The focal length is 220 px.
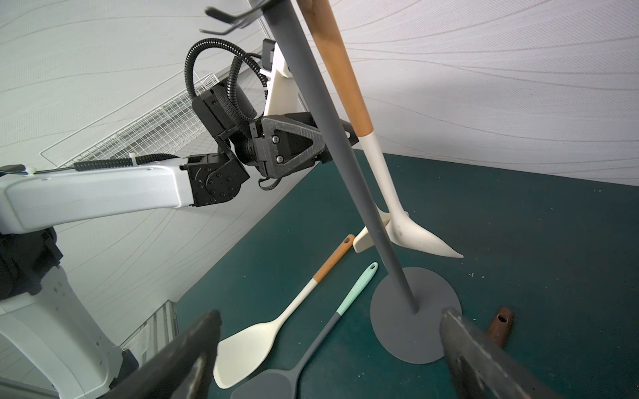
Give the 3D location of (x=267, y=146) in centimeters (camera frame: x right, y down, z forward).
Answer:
(-7.4, -5.5, 27.7)

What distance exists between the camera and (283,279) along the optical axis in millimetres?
534

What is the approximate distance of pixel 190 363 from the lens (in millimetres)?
77

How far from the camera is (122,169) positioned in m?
0.271

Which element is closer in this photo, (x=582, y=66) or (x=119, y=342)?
(x=582, y=66)

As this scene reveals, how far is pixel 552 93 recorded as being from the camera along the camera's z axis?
370 mm

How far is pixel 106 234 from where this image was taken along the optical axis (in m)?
0.569

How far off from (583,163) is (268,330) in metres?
0.647

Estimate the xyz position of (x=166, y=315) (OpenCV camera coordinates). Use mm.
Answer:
(-452, 316, 629)

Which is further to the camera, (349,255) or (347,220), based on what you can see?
(347,220)

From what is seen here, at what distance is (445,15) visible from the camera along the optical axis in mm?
413

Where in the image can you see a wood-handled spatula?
[345, 75]

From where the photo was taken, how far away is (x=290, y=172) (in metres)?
0.282

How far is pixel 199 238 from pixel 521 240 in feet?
2.632

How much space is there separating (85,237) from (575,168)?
1.058 m

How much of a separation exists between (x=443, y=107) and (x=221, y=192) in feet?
1.652

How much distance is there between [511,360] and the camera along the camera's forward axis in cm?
6.8

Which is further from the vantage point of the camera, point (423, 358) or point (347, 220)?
point (347, 220)
